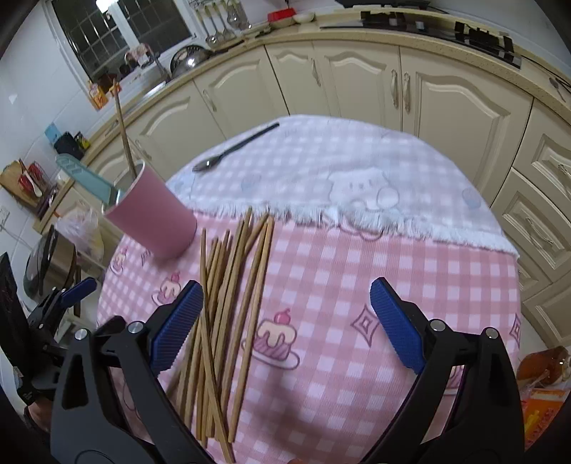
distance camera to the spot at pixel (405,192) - 211 mm
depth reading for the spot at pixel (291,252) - 216 mm
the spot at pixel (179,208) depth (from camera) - 254 mm
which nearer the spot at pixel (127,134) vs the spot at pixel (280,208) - the spot at pixel (280,208)
